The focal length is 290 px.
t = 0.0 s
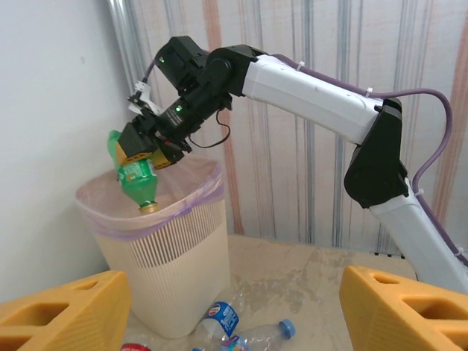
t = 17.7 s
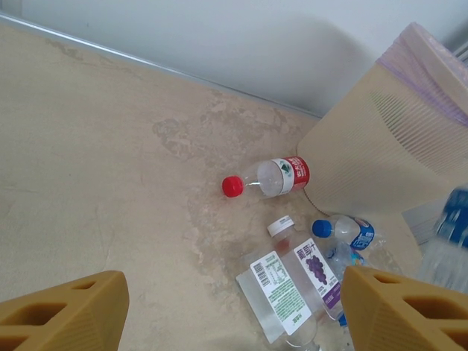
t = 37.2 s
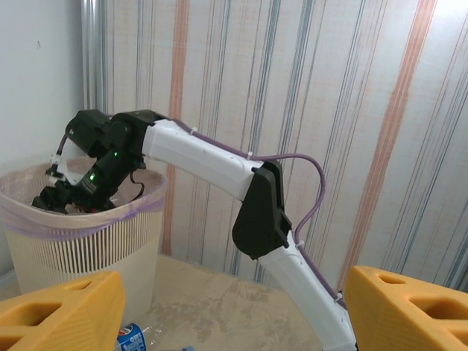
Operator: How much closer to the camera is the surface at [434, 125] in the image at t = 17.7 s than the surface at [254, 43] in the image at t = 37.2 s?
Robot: 0.274 m
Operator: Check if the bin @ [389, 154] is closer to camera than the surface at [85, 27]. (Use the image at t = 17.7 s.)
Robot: yes
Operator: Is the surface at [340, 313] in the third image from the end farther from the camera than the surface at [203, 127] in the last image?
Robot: no
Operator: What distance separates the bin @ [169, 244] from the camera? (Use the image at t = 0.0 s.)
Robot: 0.474 m
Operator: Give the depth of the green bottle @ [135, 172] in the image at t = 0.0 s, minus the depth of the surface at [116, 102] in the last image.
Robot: -0.345 m
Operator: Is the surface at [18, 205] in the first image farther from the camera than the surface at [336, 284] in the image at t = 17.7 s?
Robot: yes
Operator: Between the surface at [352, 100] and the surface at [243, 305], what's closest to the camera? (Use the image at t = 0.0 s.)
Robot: the surface at [352, 100]
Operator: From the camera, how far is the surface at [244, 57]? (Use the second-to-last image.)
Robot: 0.679 m
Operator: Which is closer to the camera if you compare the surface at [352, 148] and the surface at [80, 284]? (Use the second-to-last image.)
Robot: the surface at [80, 284]
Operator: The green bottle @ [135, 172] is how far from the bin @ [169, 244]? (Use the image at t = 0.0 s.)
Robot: 0.129 m
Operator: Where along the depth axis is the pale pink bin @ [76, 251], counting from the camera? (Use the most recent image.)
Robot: 0.432 m
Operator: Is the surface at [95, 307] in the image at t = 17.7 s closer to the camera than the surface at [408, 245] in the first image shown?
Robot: yes
